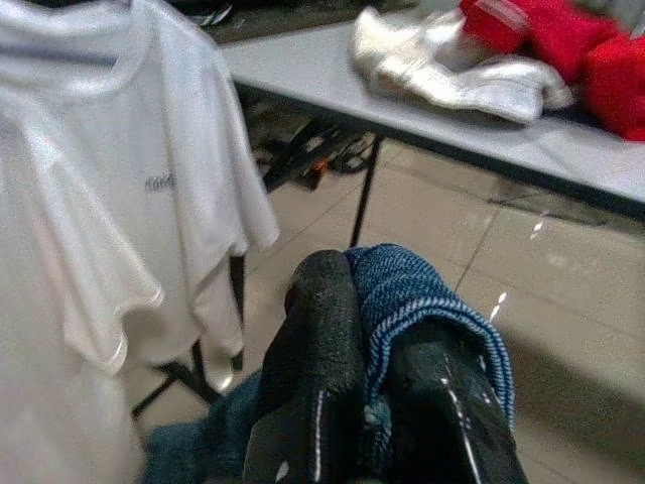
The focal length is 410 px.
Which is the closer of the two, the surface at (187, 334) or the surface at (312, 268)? surface at (312, 268)
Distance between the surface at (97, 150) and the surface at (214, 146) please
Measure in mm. 120
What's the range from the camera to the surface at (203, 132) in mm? 436
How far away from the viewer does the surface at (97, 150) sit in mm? 427
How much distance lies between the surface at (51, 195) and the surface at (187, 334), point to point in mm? 382
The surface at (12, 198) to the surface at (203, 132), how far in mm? 189
